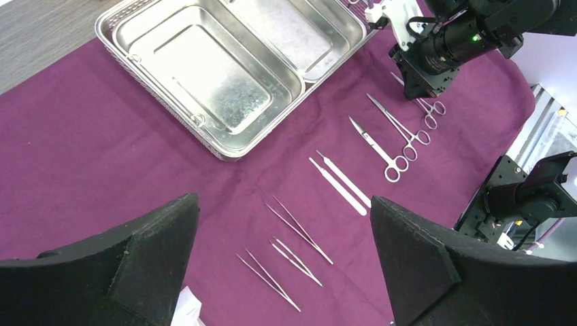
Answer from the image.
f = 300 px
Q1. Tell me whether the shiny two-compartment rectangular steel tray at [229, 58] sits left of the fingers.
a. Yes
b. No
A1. a

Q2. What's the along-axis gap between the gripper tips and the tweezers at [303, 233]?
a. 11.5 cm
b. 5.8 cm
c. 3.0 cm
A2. a

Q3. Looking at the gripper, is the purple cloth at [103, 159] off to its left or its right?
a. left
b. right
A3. a

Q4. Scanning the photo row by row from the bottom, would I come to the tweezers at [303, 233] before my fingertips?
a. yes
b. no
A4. a

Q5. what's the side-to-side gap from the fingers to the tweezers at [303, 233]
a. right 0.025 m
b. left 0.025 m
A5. a

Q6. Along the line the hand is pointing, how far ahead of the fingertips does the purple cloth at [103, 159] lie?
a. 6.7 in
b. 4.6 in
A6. a

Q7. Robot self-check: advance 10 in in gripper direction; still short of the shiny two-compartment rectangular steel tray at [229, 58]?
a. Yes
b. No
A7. a

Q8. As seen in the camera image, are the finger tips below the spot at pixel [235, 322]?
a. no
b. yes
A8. a

